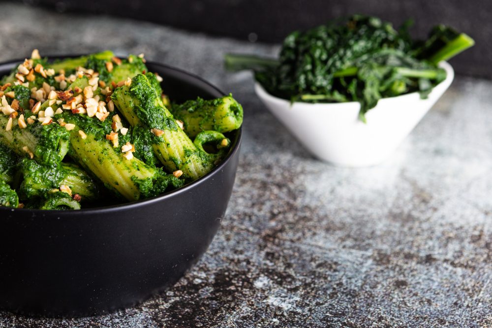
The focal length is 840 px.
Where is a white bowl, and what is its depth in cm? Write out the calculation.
Location: (346, 126)
Endpoints: (289, 129), (444, 92)
Size in the image = √((444 - 289)² + (129 - 92)²) = 159 px
Real size ≈ 9.7 cm
Depth = focal length × real size / size in the image = 840 × 9.7 / 159 = 51.2 cm
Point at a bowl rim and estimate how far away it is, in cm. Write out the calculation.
Location: (331, 105)
Endpoints: (260, 97), (452, 80)
Size in the image = √((452 - 260)² + (97 - 80)²) = 193 px
Real size ≈ 12.0 cm
Depth = focal length × real size / size in the image = 840 × 12.0 / 193 = 52.2 cm
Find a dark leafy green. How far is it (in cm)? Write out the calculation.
Location: (355, 62)
Endpoints: (229, 68), (473, 43)
Size in the image = √((473 - 229)² + (68 - 43)²) = 245 px
Real size ≈ 15.5 cm
Depth = focal length × real size / size in the image = 840 × 15.5 / 245 = 53.1 cm
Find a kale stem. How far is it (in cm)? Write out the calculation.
Location: (247, 62)
Endpoints: (224, 61), (278, 62)
Size in the image = √((278 - 224)² + (62 - 61)²) = 54 px
Real size ≈ 3.7 cm
Depth = focal length × real size / size in the image = 840 × 3.7 / 54 = 57.6 cm
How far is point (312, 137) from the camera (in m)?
0.514
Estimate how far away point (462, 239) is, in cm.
46.7
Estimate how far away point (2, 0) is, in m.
0.736
